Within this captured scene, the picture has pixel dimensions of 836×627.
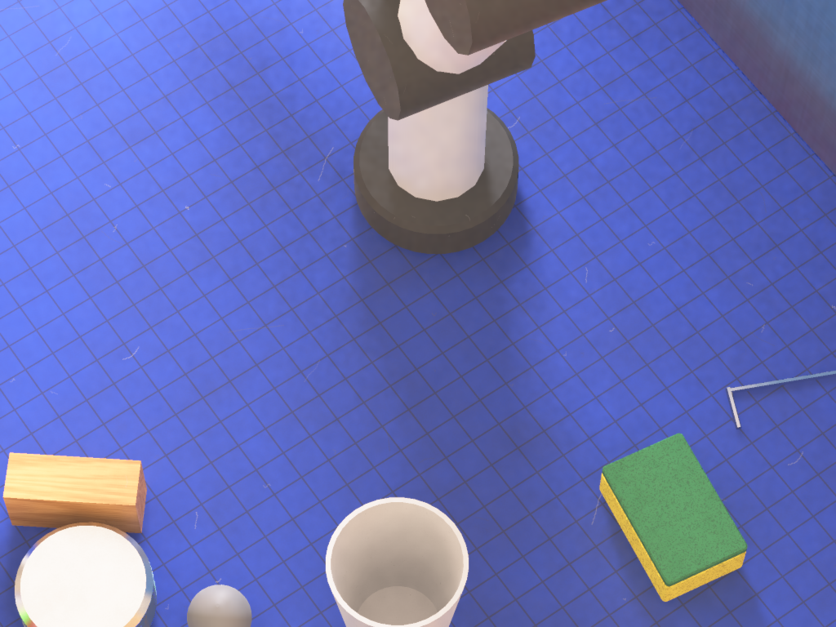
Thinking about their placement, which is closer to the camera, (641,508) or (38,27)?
(641,508)

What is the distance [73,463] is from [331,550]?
0.635 feet

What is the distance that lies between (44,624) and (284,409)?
218mm

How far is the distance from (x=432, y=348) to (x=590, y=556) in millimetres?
178

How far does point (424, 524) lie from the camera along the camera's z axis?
1.605m

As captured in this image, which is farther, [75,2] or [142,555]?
[75,2]

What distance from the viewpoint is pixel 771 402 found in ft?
5.706

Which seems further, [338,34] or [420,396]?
[338,34]

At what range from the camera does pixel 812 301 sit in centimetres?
177.4

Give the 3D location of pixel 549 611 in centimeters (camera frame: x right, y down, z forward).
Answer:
(8.2, 18.6, 167.1)

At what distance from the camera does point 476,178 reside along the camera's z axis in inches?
69.68

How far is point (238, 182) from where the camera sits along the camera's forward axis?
181.5cm

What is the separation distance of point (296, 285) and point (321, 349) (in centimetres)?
5.0

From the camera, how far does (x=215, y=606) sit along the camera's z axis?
1629mm

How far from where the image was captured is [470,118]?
1694 millimetres

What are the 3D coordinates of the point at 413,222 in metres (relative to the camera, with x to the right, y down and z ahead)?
(-0.003, -0.060, 1.761)

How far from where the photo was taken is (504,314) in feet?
5.803
